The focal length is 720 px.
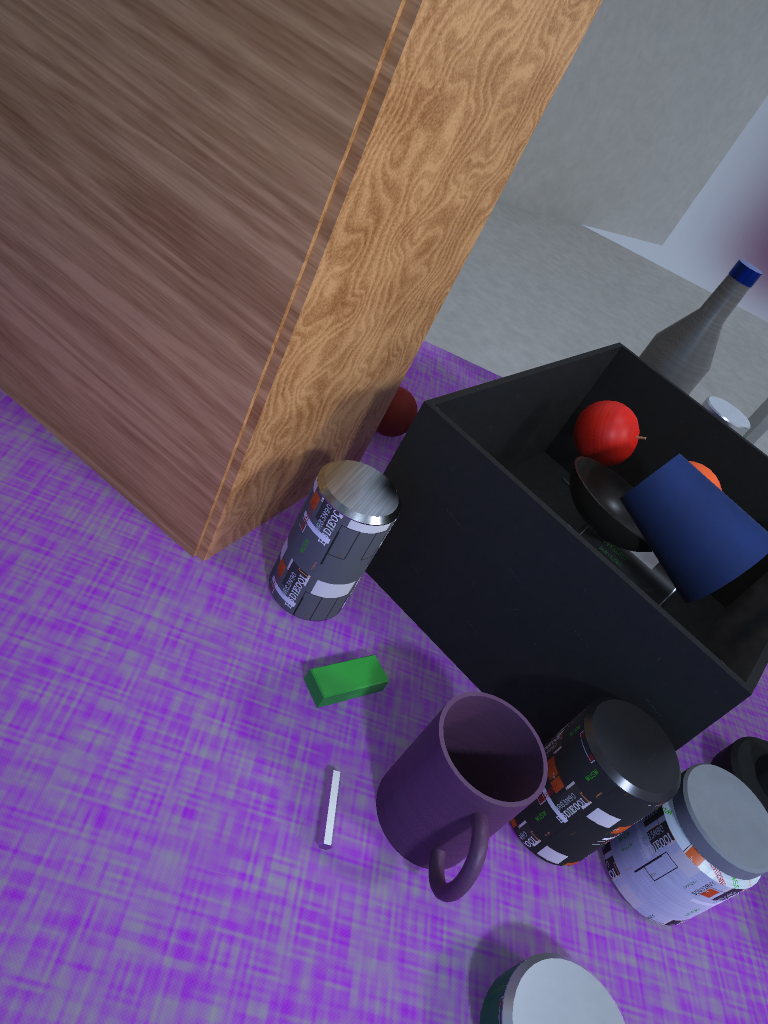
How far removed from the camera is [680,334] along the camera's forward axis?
83.3cm

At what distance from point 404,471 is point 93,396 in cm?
24.9

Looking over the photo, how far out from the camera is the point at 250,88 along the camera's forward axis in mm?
386

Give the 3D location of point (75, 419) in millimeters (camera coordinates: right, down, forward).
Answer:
(-248, -74, 577)

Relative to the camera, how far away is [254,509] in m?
0.59

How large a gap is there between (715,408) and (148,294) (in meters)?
0.78

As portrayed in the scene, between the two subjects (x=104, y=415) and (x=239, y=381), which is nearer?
(x=239, y=381)

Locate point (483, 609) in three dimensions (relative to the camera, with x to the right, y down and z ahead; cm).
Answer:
(7.9, 7.8, 57.0)

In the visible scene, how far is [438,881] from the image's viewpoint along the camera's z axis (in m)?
0.43

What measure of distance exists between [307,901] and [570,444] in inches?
25.42

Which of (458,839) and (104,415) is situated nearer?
(458,839)

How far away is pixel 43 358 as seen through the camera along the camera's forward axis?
567 mm

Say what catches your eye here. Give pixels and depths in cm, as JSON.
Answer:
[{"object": "can", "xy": [598, 782], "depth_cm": 45.0}, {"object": "block", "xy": [345, 680], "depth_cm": 52.7}]

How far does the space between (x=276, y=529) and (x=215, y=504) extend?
102 millimetres

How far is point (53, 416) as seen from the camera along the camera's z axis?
0.59 m

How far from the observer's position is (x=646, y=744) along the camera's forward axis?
47.2cm

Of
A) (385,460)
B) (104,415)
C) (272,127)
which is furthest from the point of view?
(385,460)

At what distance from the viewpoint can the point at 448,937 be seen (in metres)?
0.44
